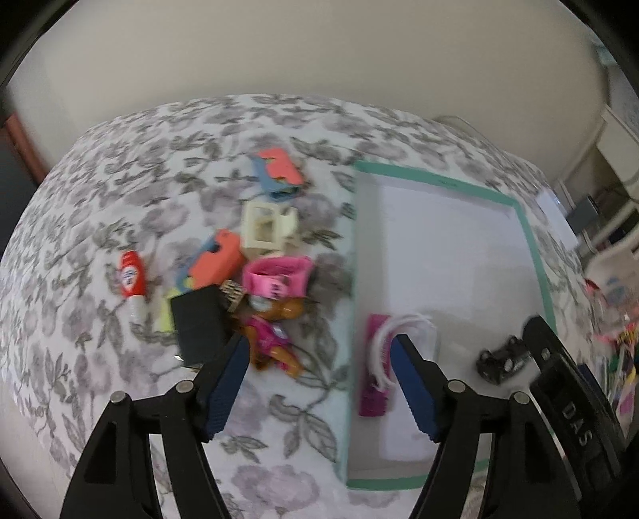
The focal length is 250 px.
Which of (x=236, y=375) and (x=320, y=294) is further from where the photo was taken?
(x=320, y=294)

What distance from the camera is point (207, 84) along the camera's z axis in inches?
14.58

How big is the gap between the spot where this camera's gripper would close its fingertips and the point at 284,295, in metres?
0.04

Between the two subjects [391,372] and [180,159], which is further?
[180,159]

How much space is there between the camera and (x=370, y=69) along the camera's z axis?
320 millimetres

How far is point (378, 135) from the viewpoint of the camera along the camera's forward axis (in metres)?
0.31

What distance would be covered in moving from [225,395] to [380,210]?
0.22 metres

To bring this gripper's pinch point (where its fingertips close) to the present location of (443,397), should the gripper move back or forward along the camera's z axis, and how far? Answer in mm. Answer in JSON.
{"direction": "back", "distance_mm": 64}

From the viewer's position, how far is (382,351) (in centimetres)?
15.6

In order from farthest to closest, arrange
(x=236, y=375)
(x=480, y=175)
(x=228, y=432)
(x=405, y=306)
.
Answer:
(x=480, y=175)
(x=405, y=306)
(x=228, y=432)
(x=236, y=375)

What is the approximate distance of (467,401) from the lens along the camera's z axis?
0.199 ft

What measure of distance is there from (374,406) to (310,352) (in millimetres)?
65

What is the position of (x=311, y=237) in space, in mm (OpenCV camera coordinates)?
(-6, -35, 230)

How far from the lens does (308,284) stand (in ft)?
0.69

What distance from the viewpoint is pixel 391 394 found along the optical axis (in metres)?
0.17

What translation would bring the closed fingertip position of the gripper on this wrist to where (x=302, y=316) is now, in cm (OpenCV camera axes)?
(-1.3, 0.0, 6.6)

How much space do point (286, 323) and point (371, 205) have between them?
14.7cm

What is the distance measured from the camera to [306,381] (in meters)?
0.17

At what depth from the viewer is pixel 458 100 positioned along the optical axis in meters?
0.32

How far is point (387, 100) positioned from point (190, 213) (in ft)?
1.31

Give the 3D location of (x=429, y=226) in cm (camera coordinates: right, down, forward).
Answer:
(11.8, -5.1, 23.9)

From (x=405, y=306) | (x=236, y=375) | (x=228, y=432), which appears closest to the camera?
(x=236, y=375)

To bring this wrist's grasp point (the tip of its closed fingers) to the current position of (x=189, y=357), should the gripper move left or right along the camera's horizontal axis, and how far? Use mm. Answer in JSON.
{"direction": "left", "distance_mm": 83}

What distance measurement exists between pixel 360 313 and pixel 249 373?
10.1 centimetres

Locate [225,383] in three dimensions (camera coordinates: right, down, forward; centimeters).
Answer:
(-3.4, 4.0, 7.8)

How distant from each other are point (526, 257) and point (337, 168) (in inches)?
10.65

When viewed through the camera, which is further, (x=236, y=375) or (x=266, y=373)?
(x=266, y=373)
